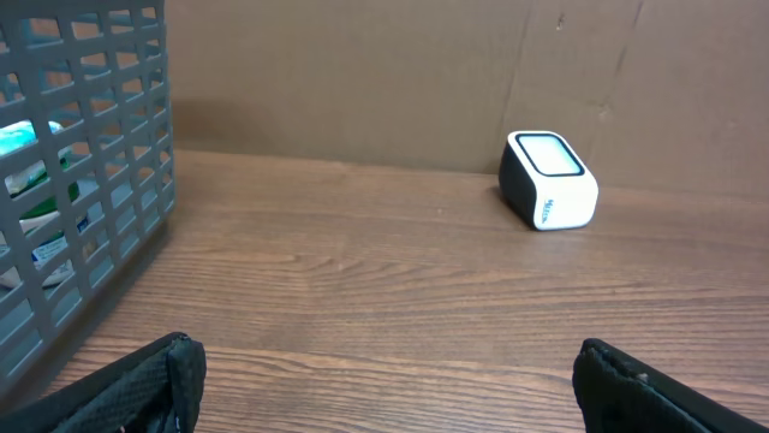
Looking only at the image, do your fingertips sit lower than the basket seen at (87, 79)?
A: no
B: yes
B

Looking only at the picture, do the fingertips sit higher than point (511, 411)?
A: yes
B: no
A

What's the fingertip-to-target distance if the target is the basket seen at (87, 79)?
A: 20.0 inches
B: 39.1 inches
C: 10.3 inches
C

